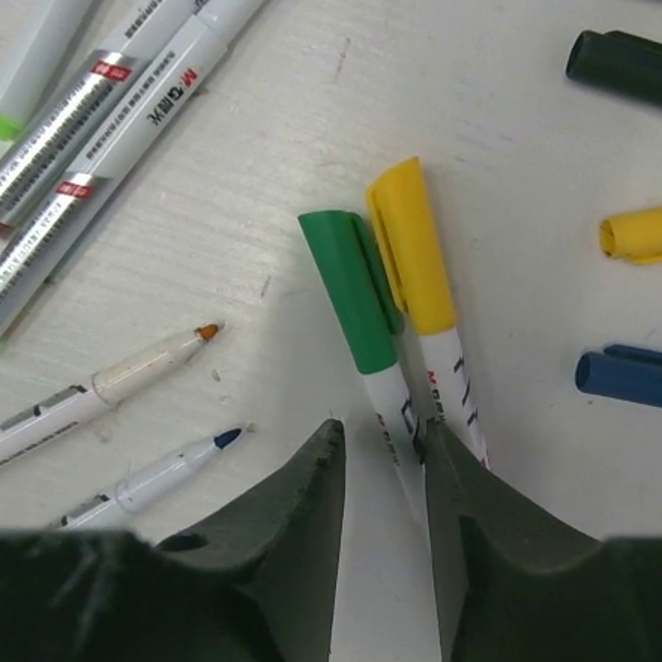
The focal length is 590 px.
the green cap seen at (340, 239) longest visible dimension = 4 cm
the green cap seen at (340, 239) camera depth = 14 cm
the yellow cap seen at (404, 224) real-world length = 4 cm
